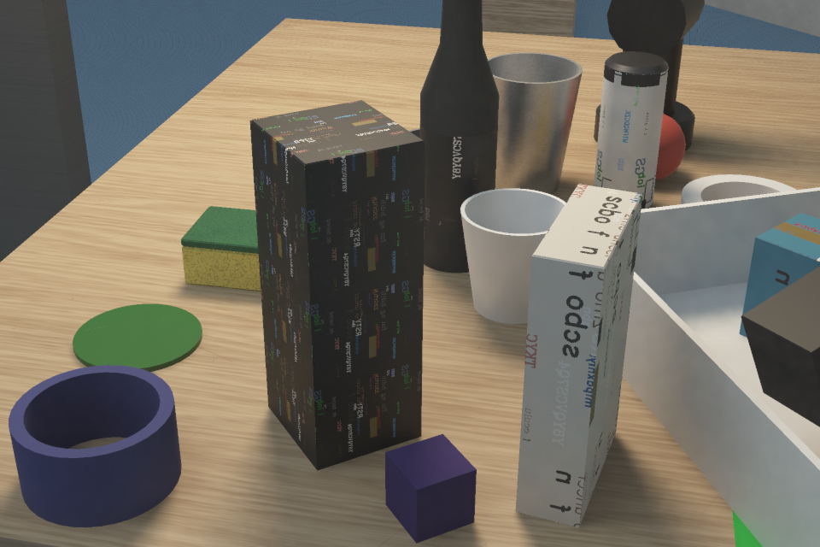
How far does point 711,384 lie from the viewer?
2.124 feet

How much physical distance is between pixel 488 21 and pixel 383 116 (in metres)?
2.97

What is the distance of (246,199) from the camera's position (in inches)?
40.06

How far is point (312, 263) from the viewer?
23.92 inches

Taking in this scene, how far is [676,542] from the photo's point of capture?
620 mm

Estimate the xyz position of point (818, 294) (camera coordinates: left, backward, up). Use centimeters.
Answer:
(-22.6, -62.2, -1.2)

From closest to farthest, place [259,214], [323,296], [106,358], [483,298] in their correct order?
1. [323,296]
2. [259,214]
3. [106,358]
4. [483,298]

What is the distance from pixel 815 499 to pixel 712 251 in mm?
320

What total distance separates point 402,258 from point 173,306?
0.875 feet

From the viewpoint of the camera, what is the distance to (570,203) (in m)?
0.62

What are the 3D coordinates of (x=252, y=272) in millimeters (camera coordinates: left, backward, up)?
(120, -858, 1)

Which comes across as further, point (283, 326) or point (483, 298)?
point (483, 298)

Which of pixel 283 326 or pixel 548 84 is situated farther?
pixel 548 84

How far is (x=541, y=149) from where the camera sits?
997 mm

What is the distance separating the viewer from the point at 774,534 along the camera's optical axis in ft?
1.98

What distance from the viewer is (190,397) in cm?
74.1

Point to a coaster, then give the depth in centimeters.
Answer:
(138, 337), 79.9 centimeters

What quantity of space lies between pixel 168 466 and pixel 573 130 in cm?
66.6
